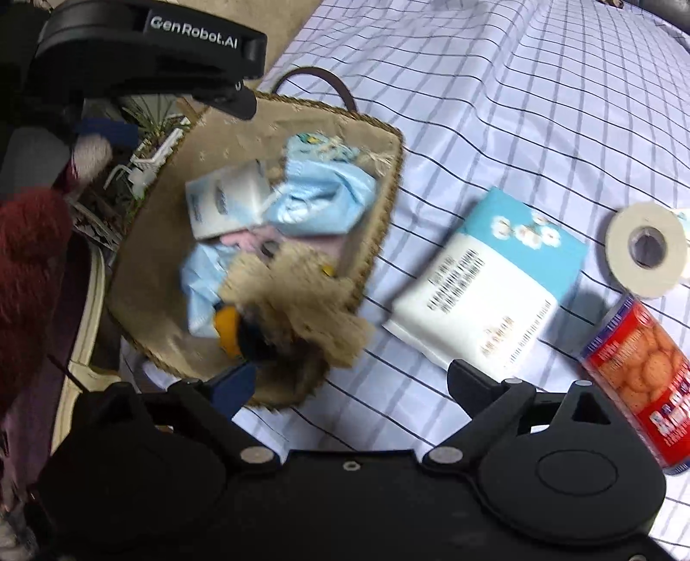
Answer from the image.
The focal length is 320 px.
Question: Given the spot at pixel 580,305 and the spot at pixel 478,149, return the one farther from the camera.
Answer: the spot at pixel 478,149

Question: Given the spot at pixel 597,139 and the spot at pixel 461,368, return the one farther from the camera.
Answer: the spot at pixel 597,139

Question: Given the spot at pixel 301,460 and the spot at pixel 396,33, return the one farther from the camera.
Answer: the spot at pixel 396,33

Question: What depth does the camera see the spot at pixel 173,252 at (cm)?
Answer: 25.8 cm

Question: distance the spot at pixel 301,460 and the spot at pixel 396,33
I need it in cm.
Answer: 53.4 cm

